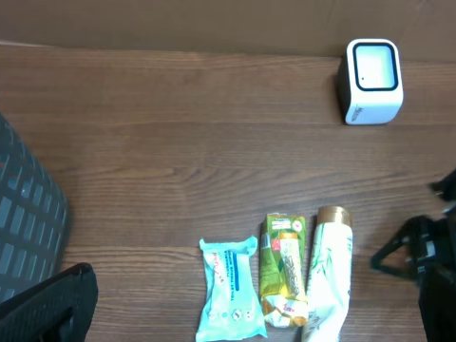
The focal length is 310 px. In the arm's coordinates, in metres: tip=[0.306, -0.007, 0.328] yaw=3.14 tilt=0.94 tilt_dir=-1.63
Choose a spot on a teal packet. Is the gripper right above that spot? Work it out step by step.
Teal packet: at (231, 322)
Where the gripper would land: (231, 318)
Error right in the picture ≈ 0.000 m
Error up in the picture ≈ -0.004 m
Picture right, in the arm's axes = (cos(yaw), sin(yaw)) = (cos(3.14), sin(3.14)) = (-1.000, 0.002)
Picture up, in the arm's axes = (-sin(yaw), cos(yaw)) = (-0.002, -1.000)
Move = error right × picture right + error up × picture up = 0.000 × (-1.000, 0.002) + (-0.004) × (-0.002, -1.000) = (0.000, 0.004) m
Target = tip + move = (0.306, -0.007) + (0.000, 0.004) = (0.306, -0.003) m
Length of the move = √(0.000² + 0.004²) = 0.004 m
Lined up (within 0.02 m)? 0.004 < 0.02, so yes
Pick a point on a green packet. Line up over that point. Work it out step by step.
Green packet: at (284, 229)
Where the gripper would land: (231, 318)
Error right in the picture ≈ 0.064 m
Error up in the picture ≈ 0.104 m
Picture right, in the arm's axes = (cos(yaw), sin(yaw)) = (cos(3.14), sin(3.14)) = (-1.000, 0.002)
Picture up, in the arm's axes = (-sin(yaw), cos(yaw)) = (-0.002, -1.000)
Move = error right × picture right + error up × picture up = 0.064 × (-1.000, 0.002) + 0.104 × (-0.002, -1.000) = (-0.064, -0.104) m
Target = tip + move = (0.306, -0.007) + (-0.064, -0.104) = (0.242, -0.111) m
Length of the move = √((-0.064)² + (-0.104)²) = 0.122 m
Lined up to begin with (within 0.02 m)? 0.122 ≥ 0.02, so no
